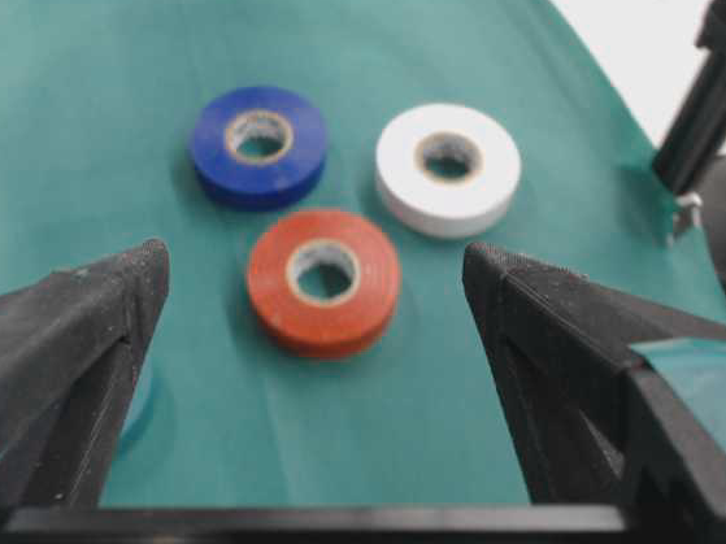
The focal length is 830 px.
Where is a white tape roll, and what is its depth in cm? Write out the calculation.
Position in the image: (447, 161)
Opposite edges: (377, 171), (520, 171)
Size in pixels = 520 - 377 = 143 px
Real size ≈ 7.7 cm
Depth = focal length × real size / size in pixels = 830 × 7.7 / 143 = 44.7 cm
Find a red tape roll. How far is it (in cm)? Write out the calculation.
Position in the image: (338, 326)
Opposite edges: (247, 284), (399, 284)
Size in pixels = 399 - 247 = 152 px
Real size ≈ 7.4 cm
Depth = focal length × real size / size in pixels = 830 × 7.4 / 152 = 40.4 cm
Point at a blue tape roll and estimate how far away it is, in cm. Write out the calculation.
Position in the image: (248, 183)
Opposite edges: (190, 148), (325, 148)
Size in pixels = 325 - 190 = 135 px
Real size ≈ 7.4 cm
Depth = focal length × real size / size in pixels = 830 × 7.4 / 135 = 45.5 cm
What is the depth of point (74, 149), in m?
0.470
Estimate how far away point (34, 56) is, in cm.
51.3
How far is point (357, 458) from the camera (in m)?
0.370
